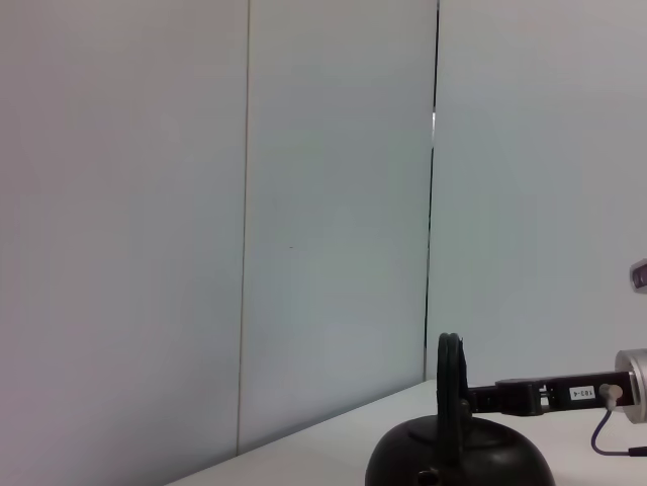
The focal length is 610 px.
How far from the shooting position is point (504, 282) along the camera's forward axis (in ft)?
2.959

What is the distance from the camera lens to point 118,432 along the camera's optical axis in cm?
52.6

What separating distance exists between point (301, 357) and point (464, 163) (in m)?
0.408

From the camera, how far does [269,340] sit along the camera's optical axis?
672 mm

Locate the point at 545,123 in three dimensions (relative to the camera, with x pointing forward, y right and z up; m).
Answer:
(0.861, 0.317, 0.170)

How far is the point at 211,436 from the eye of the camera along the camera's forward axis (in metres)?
0.612

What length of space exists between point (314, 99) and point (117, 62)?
263 mm

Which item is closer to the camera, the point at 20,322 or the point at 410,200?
the point at 20,322

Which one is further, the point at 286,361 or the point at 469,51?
the point at 469,51

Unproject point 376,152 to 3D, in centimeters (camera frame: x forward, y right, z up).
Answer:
(82.5, 8.0, 12.5)

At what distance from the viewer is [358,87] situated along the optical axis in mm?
781

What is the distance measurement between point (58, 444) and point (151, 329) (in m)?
0.116

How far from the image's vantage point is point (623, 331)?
81.7 centimetres

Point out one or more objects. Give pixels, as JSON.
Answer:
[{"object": "teapot", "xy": [459, 461]}]

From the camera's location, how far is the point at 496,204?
903 mm

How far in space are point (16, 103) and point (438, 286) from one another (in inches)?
26.64

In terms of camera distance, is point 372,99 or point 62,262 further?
point 372,99

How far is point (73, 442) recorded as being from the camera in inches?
19.41
